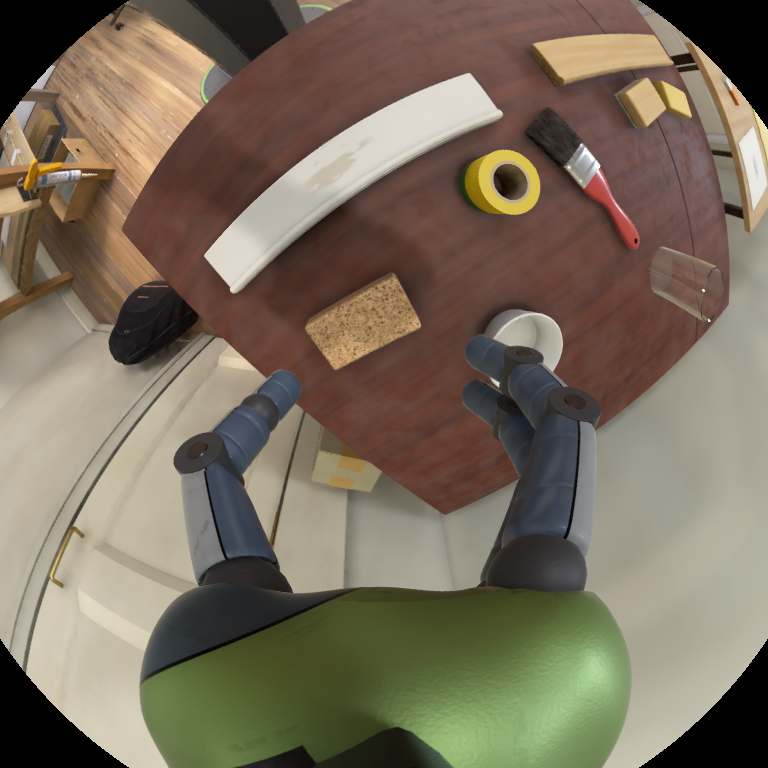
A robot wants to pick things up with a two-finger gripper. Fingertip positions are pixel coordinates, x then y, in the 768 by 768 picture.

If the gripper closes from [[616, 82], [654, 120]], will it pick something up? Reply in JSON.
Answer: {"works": true}

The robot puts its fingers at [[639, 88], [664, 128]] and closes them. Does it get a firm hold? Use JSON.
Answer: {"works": false, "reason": "finger_hits_object"}

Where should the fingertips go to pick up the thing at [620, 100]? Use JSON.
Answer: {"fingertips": [[609, 86], [639, 136]]}

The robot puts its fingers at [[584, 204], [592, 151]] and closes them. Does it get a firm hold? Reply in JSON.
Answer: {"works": true}

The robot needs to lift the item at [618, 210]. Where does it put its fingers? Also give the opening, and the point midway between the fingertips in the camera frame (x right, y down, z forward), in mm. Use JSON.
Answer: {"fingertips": [[568, 194], [598, 156]], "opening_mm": 83, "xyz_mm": [238, -248, 200]}

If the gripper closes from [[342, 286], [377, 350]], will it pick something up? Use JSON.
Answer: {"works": true}

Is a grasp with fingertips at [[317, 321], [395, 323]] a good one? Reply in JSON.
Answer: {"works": false, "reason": "too_narrow"}

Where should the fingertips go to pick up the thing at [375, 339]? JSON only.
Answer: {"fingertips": [[335, 289], [375, 352]]}

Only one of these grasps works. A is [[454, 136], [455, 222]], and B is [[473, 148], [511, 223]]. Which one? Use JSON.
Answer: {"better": "B", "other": "slips"}

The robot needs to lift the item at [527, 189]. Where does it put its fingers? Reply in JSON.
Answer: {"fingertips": [[483, 146], [507, 223]]}

